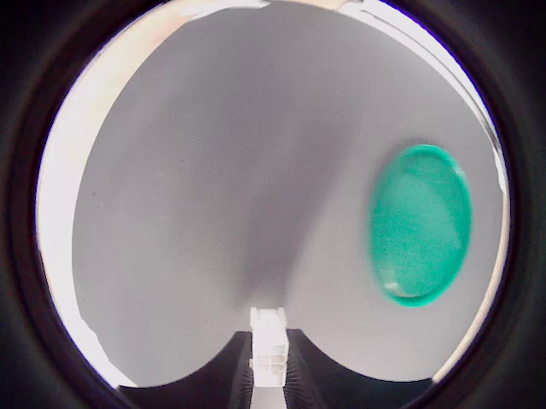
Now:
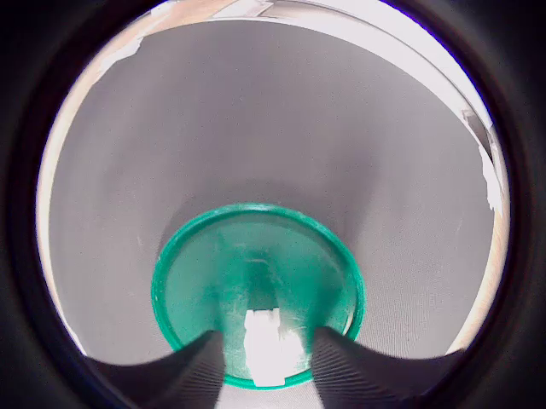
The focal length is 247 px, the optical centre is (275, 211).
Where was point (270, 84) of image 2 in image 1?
[417, 85]
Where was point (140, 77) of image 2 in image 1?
[303, 32]
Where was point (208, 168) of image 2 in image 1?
[406, 122]
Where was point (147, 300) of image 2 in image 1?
[358, 225]
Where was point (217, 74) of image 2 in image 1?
[385, 63]
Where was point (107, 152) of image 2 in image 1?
[290, 78]
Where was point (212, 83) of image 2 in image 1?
[385, 68]
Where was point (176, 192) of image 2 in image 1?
[389, 131]
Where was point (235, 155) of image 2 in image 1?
[417, 119]
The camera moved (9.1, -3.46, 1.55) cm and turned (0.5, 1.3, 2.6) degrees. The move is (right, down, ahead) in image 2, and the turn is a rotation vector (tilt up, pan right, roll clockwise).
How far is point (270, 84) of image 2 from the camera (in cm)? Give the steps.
Same point in image 1: (417, 85)
Lens distortion: too large to triangulate
Depth by eye ≈ 8.9 cm
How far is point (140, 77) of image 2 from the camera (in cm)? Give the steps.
Same point in image 1: (303, 32)
Lens distortion: too large to triangulate
Depth by eye ≈ 9.0 cm
